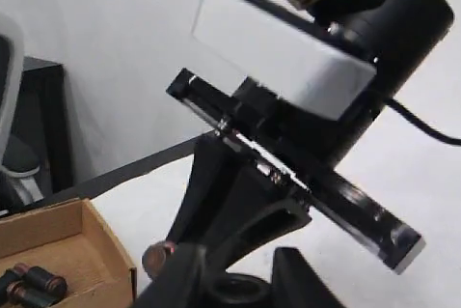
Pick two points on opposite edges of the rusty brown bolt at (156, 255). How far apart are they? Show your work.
True span ≈ 1.9 cm
Edge pixels: (145, 271), (166, 241)
Span in pixels = √((166 − 145)² + (271 − 241)²) = 37 px
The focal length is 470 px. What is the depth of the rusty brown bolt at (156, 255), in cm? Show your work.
Depth = focal length × true span / span in pixels = 470 × 1.9 / 37 = 24.1 cm
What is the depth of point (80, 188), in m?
0.65
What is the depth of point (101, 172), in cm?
152.1
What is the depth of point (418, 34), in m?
0.23
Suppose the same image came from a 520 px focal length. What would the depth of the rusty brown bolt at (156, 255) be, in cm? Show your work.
Depth = focal length × true span / span in pixels = 520 × 1.9 / 37 = 26.7 cm
